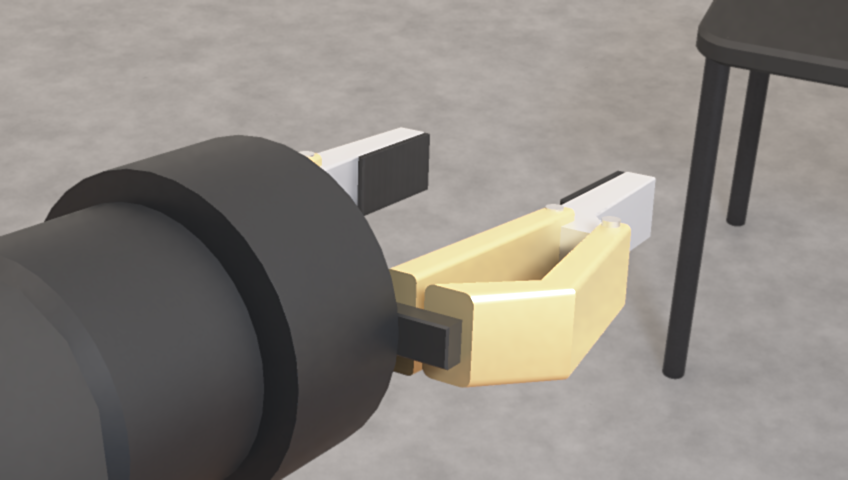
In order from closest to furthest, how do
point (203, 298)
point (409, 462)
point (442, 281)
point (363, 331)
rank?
1. point (203, 298)
2. point (363, 331)
3. point (442, 281)
4. point (409, 462)

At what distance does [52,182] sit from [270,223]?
1.93m

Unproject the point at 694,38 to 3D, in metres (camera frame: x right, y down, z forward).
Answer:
(0.490, -0.365, 2.590)

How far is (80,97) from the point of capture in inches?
92.85

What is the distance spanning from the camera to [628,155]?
223.0 cm

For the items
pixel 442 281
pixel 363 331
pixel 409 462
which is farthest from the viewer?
pixel 409 462

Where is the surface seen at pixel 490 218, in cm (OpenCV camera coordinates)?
(9.6, -3.1, 206.9)

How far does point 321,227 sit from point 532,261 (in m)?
0.07

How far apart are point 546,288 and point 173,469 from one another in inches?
3.44

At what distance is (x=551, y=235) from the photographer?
33.9 cm

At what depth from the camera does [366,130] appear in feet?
7.49

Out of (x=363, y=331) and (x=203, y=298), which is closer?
(x=203, y=298)

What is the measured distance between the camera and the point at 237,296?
0.876 ft

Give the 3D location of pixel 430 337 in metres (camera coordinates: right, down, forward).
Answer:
(0.001, 0.020, 0.293)

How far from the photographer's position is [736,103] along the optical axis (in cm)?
238.2

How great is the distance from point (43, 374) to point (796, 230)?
1.92 metres

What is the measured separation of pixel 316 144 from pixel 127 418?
6.602 ft

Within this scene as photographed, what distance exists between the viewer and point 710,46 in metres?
1.52

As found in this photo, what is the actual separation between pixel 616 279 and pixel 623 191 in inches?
1.80

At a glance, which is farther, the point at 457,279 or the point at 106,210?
the point at 457,279

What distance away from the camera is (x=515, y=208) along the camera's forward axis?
209.3 centimetres

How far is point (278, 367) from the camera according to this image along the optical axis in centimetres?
27.1
